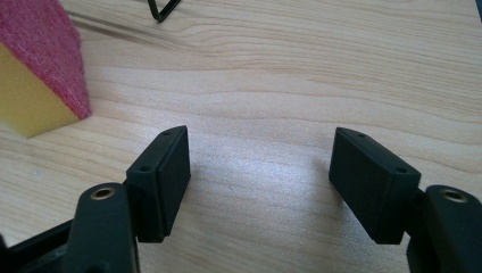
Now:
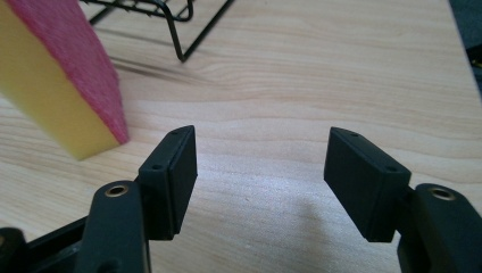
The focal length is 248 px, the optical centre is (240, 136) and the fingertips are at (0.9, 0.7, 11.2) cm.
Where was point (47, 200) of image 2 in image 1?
out of view
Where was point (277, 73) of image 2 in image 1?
[270, 39]
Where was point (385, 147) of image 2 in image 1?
[391, 130]
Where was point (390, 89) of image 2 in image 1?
[398, 63]
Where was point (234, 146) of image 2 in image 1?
[217, 124]
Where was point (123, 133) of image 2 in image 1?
[84, 107]
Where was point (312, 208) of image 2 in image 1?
[305, 200]
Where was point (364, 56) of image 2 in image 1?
[369, 23]
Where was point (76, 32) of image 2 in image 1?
out of view
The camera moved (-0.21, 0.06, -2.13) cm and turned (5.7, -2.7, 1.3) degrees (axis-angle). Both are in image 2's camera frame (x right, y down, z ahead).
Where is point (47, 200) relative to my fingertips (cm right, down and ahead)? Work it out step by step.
Same point in image 1: out of view, so can't triangulate
Depth ≈ 12.7 cm
Right of the camera = (x − centre x) × depth / focal length = (47 − 240) × 12.7 / 248 = -9.9 cm
Down from the camera = (y − centre y) × depth / focal length = (200 − 136) × 12.7 / 248 = 3.3 cm
From the fingertips = (right, down, depth) − fingertips = (-9.9, 3.3, 12.7) − (0.9, 0.7, 11.2) = (-10.8, 2.6, 1.5) cm
Between the fingers? no
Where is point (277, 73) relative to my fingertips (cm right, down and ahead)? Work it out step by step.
Same point in image 1: (270, 39)
Lens distortion: small
Without the rotation = (270, 39) rotated by (-5.7, 2.7, -1.3) degrees = (279, 65)
Shift in y = 65 − 73 = -8 px, too small to triangulate
Depth ≈ 17.3 cm
Right of the camera = (x − centre x) × depth / focal length = (277 − 240) × 17.3 / 248 = 2.6 cm
Down from the camera = (y − centre y) × depth / focal length = (73 − 136) × 17.3 / 248 = -4.4 cm
From the fingertips = (right, down, depth) − fingertips = (2.6, -4.4, 17.3) − (0.9, 0.7, 11.2) = (1.7, -5.1, 6.1) cm
Between the fingers? no
